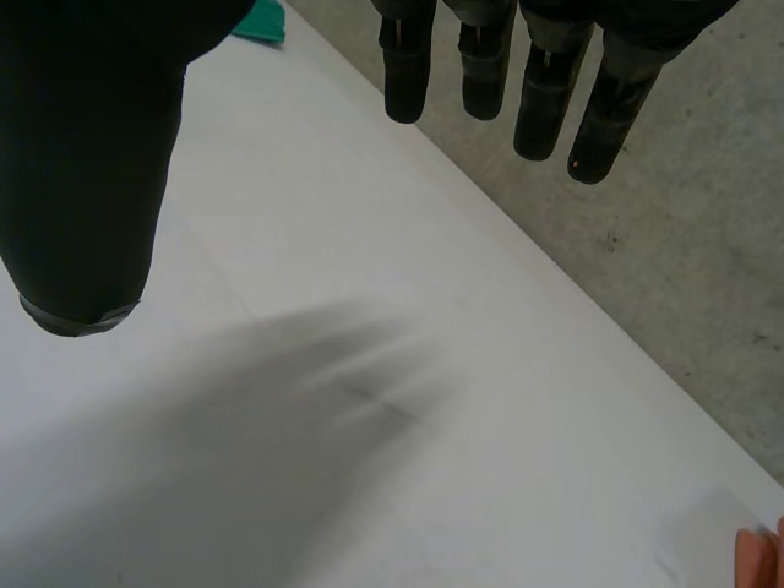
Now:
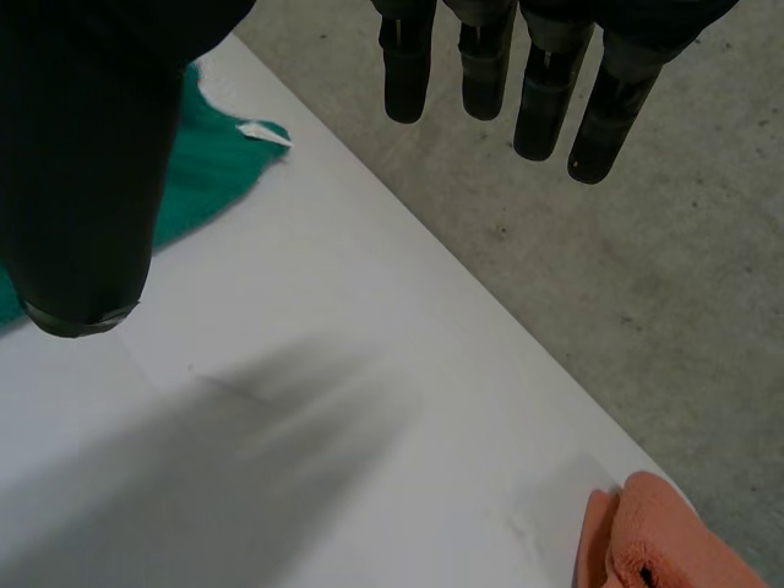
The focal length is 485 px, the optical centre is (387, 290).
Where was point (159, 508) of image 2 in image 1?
[330, 524]
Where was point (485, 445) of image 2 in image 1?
[620, 470]
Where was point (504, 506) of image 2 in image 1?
[649, 541]
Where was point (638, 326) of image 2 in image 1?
[776, 345]
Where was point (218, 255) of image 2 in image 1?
[350, 264]
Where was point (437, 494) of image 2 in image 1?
[582, 522]
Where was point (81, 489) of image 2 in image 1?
[261, 499]
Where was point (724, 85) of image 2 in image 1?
out of view
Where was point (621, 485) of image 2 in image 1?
[771, 529]
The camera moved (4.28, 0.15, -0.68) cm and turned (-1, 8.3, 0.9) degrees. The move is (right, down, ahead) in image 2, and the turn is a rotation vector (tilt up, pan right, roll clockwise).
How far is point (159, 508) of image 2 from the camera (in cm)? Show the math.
Same point in image 1: (330, 524)
Lens distortion: small
With the camera's turn undone = (330, 524) rotated by (1, -8.3, -0.9) degrees = (262, 521)
Disparity in x = 262 − 159 = 103 px
Pixels from centre = 262 − 387 = -125 px
Depth = (focal length × move right − pixels from centre × move ahead) / disparity = (485 × 4.28 − (-125) × (-0.68)) / 103 = (2075.8 − 85) / 103 = 1990.8 / 103 = 19.3 cm
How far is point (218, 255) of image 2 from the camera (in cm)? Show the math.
Same point in image 1: (350, 264)
Lens distortion: small
With the camera's turn undone = (350, 264) rotated by (1, -8.3, -0.9) degrees = (277, 256)
Disparity in x = 277 − 218 = 59 px
Pixels from centre = 277 − 387 = -110 px
Depth = (focal length × move right − pixels from centre × move ahead) / disparity = (485 × 4.28 − (-110) × (-0.68)) / 59 = (2075.8 − 74.8) / 59 = 2001 / 59 = 33.9 cm
